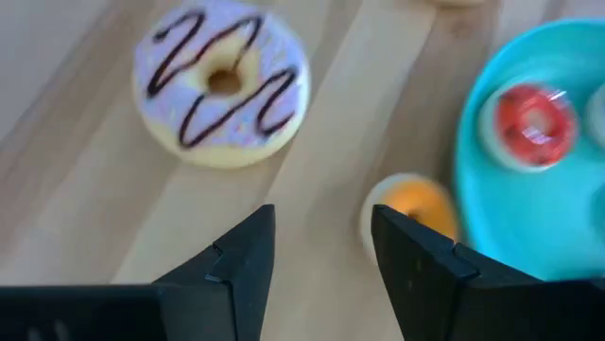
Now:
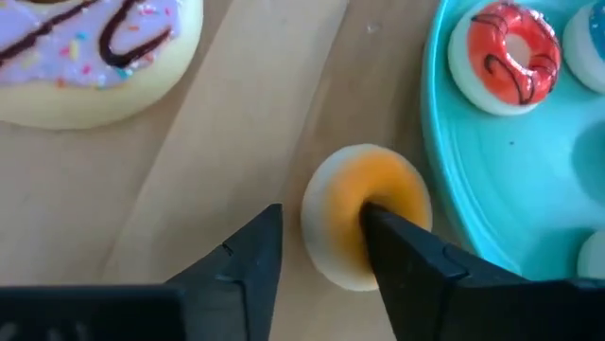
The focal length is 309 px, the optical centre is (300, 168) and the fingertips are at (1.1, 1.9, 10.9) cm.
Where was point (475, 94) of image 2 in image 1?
[499, 154]
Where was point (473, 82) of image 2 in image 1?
[497, 145]
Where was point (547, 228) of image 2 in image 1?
[558, 263]
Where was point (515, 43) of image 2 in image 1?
[534, 117]
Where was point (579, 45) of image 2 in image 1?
[595, 117]
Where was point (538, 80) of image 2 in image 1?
[550, 148]
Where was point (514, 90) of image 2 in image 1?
[530, 154]
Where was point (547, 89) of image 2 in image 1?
[560, 155]
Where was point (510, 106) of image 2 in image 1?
[528, 166]
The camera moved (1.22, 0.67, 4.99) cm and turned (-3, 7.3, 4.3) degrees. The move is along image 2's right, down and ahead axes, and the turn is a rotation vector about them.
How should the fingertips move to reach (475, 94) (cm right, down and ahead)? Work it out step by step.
Match in image 1: (499, 154)
Lens distortion: small
With the camera's turn undone = (499, 154) rotated by (3, -7.3, -4.3) degrees = (446, 127)
Disparity in y = 127 − 94 = 33 px
Pixels from centre = 127 − 168 = -41 px
Depth = (focal length × move down − pixels from centre × move ahead) / disparity = (309 × 0.67 − (-41) × 4.99) / 33 = (207.03 − (-204.59)) / 33 = 411.62 / 33 = 12.5 cm
Right of the camera = (x − centre x) × depth / focal length = (475 − 300) × 12.5 / 309 = 7.1 cm
Down from the camera = (y − centre y) × depth / focal length = (94 − 168) × 12.5 / 309 = -3.0 cm
From the fingertips = (right, down, depth) − fingertips = (7.1, -3.0, 12.5) − (1.1, 1.9, 10.9) = (6.0, -4.9, 1.6) cm
Would the fingertips close on that exact spot? no
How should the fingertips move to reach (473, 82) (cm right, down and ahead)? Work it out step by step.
Match in image 1: (497, 145)
Lens distortion: small
With the camera's turn undone = (497, 145) rotated by (3, -7.3, -4.3) degrees = (444, 118)
Disparity in y = 118 − 82 = 36 px
Pixels from centre = 118 − 168 = -50 px
Depth = (focal length × move down − pixels from centre × move ahead) / disparity = (309 × 0.67 − (-50) × 4.99) / 36 = (207.03 − (-249.5)) / 36 = 456.53 / 36 = 12.7 cm
Right of the camera = (x − centre x) × depth / focal length = (473 − 300) × 12.7 / 309 = 7.1 cm
Down from the camera = (y − centre y) × depth / focal length = (82 − 168) × 12.7 / 309 = -3.5 cm
From the fingertips = (right, down, depth) − fingertips = (7.1, -3.5, 12.7) − (1.1, 1.9, 10.9) = (6.0, -5.4, 1.8) cm
Would the fingertips close on that exact spot? no
